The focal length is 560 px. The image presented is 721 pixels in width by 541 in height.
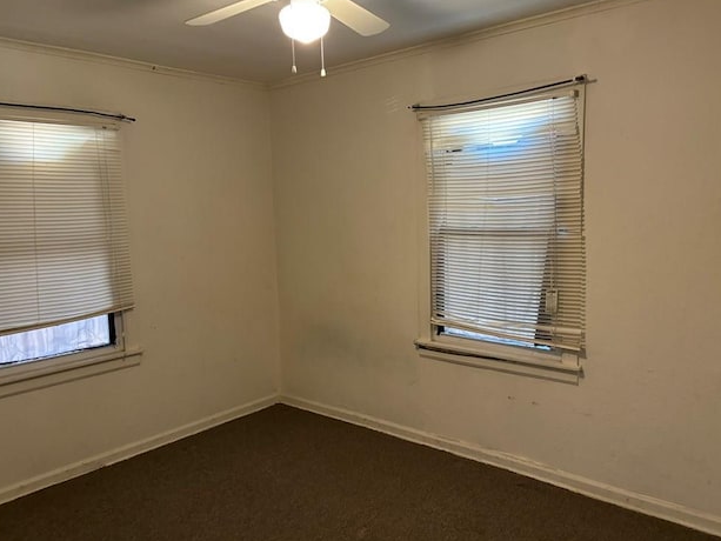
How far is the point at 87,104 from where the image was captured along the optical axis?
316cm

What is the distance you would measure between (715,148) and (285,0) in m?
1.93

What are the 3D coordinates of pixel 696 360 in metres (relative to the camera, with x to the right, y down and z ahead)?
(1.49, 0.40, 2.46)

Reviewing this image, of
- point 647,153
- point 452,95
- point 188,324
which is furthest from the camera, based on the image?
point 188,324

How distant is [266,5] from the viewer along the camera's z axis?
246 cm

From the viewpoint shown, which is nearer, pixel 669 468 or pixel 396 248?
pixel 669 468

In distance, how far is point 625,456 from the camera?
2.71 meters

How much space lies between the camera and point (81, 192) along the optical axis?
3.14 m

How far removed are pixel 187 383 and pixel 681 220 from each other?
9.97 ft

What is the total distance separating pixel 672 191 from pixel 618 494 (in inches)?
58.4

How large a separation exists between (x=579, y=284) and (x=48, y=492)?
9.81 feet

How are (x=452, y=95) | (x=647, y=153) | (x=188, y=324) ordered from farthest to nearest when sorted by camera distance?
1. (x=188, y=324)
2. (x=452, y=95)
3. (x=647, y=153)

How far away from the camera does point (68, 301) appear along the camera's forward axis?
3.10 meters

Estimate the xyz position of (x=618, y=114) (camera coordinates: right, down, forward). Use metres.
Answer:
(1.19, -0.72, 2.57)

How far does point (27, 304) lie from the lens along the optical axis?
2954 millimetres

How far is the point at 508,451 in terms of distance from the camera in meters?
3.12

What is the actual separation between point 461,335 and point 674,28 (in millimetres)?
1825

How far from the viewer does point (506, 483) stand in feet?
9.72

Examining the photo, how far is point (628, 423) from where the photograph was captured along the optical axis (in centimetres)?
268

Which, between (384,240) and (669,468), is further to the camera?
(384,240)

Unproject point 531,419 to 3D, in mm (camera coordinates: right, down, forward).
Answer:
(925, 807, 3017)

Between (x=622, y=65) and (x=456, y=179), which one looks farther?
(x=456, y=179)

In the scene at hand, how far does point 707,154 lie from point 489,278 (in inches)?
45.5
